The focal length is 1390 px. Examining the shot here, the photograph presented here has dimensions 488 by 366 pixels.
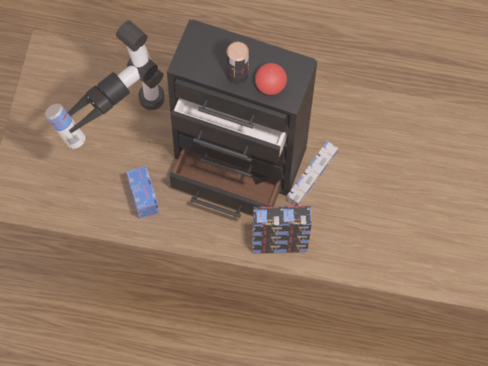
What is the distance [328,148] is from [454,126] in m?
0.388

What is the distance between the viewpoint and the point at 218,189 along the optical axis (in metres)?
3.842

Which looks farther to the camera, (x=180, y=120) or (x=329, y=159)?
(x=329, y=159)

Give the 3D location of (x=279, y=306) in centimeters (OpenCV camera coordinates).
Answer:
(12.0, 42.0, 469.7)

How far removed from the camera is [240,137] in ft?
11.680

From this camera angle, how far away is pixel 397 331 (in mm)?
4668

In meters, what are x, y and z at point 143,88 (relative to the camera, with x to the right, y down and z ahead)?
(-0.287, -0.272, 3.967)

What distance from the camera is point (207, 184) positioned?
3865 millimetres

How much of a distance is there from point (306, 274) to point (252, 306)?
86.7 centimetres

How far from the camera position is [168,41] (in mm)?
5083

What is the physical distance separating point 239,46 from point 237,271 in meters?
1.517

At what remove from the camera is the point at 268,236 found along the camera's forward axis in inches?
147.89

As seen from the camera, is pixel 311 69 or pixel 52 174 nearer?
pixel 311 69

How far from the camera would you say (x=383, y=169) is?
398.3cm

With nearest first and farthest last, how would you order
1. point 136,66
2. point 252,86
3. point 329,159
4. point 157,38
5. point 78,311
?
1. point 252,86
2. point 136,66
3. point 329,159
4. point 78,311
5. point 157,38

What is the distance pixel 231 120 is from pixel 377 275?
2.234 ft

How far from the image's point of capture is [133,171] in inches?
153.36
